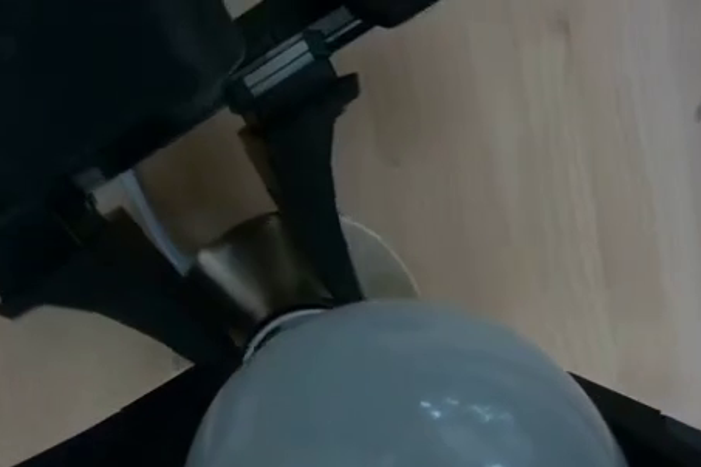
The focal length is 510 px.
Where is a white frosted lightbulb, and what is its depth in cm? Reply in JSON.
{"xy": [400, 433], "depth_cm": 6.6}
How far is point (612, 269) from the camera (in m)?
0.213
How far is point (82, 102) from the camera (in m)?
0.062
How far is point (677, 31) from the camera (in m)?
0.209
